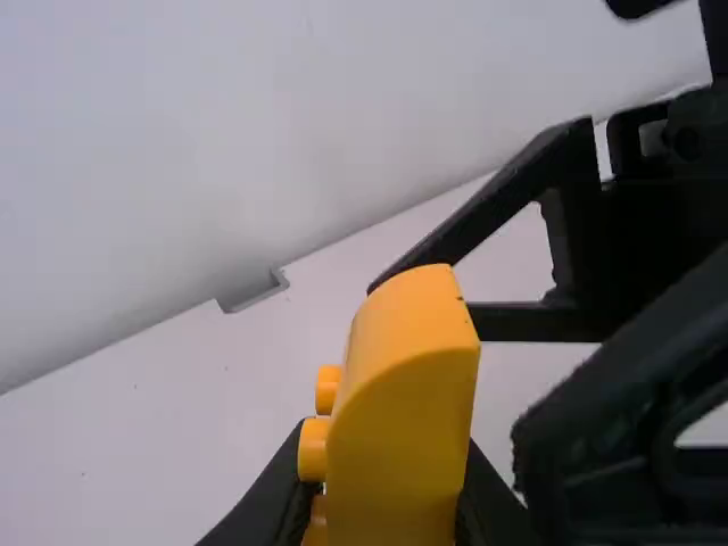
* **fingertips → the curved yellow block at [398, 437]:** 3.4 cm
